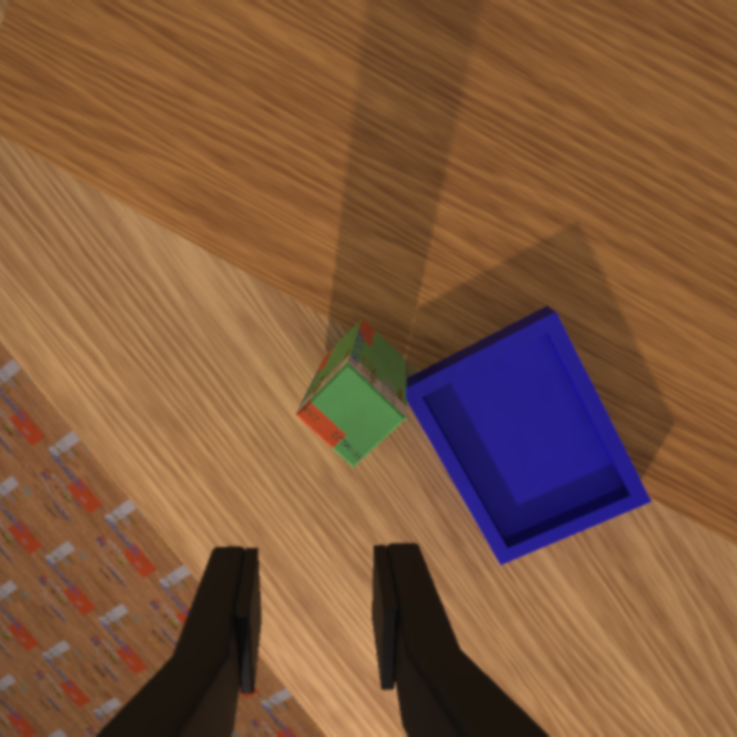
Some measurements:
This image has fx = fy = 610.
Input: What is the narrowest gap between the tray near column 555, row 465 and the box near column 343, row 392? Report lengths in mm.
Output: 5
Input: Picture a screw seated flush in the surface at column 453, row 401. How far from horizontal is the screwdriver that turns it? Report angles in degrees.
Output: 90
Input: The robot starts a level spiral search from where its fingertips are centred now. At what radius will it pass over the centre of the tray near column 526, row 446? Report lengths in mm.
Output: 67
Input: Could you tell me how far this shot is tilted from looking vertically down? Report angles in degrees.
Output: 15
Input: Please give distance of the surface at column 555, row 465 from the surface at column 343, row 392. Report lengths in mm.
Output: 111
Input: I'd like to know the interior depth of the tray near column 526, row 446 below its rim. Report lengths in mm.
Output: 8
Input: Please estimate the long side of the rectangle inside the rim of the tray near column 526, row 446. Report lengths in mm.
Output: 71
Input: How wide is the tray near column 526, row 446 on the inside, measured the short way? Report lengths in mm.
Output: 50
